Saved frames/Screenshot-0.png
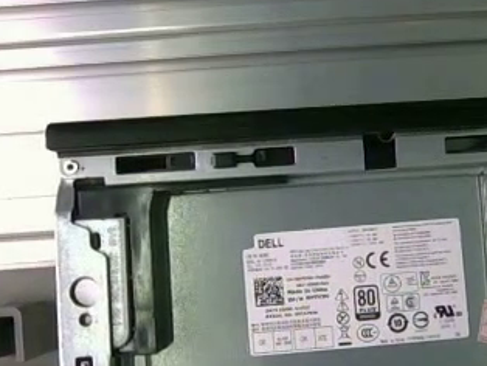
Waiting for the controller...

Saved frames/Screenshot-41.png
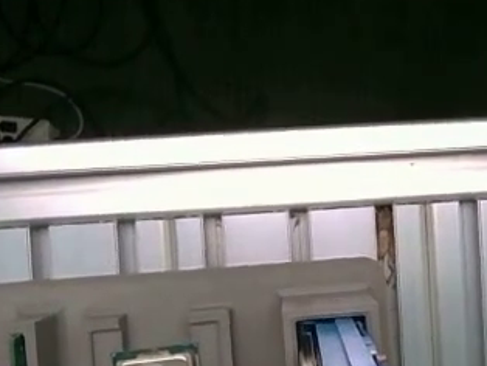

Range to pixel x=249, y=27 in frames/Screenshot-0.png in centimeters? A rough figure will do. The camera sees pixel x=249, y=27 in frames/Screenshot-0.png at a depth of 39cm.
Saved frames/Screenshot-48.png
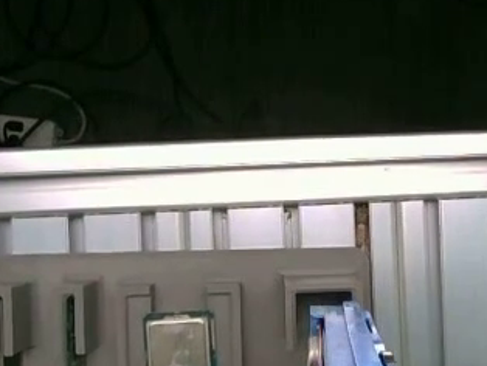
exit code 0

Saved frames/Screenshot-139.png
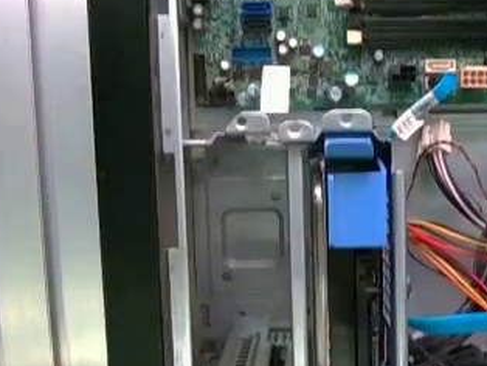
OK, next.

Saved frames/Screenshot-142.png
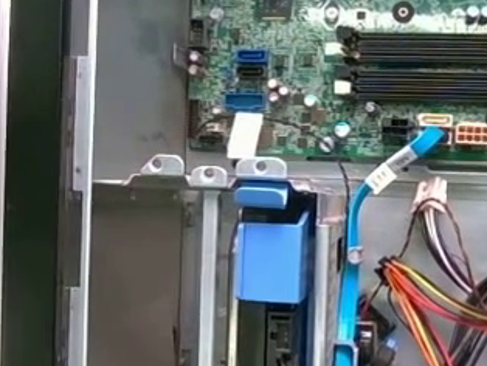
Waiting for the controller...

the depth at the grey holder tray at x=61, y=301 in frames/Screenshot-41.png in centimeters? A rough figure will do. The depth at the grey holder tray at x=61, y=301 in frames/Screenshot-41.png is 28cm.
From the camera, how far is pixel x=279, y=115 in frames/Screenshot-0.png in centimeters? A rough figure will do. The depth of pixel x=279, y=115 in frames/Screenshot-0.png is 21cm.
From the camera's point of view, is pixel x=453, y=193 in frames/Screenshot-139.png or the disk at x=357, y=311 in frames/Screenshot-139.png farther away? Between pixel x=453, y=193 in frames/Screenshot-139.png and the disk at x=357, y=311 in frames/Screenshot-139.png, the one that lies farther from the camera is pixel x=453, y=193 in frames/Screenshot-139.png.
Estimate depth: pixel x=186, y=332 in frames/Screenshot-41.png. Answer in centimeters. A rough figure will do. Pixel x=186, y=332 in frames/Screenshot-41.png sits 27cm from the camera.
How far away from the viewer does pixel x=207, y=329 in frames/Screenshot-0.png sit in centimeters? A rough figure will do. The distance from the camera to pixel x=207, y=329 in frames/Screenshot-0.png is 22cm.
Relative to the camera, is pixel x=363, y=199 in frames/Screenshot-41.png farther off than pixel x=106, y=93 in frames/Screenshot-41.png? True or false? False
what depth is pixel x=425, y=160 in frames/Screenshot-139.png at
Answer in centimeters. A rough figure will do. Looking through the camera, pixel x=425, y=160 in frames/Screenshot-139.png is about 36cm away.
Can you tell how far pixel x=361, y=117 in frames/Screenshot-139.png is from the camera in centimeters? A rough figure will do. In camera coordinates, pixel x=361, y=117 in frames/Screenshot-139.png has a depth of 21cm.
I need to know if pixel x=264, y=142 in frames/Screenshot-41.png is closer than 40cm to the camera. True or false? True
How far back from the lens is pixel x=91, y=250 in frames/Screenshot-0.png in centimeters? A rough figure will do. The distance between the camera and pixel x=91, y=250 in frames/Screenshot-0.png comes out to 21cm.
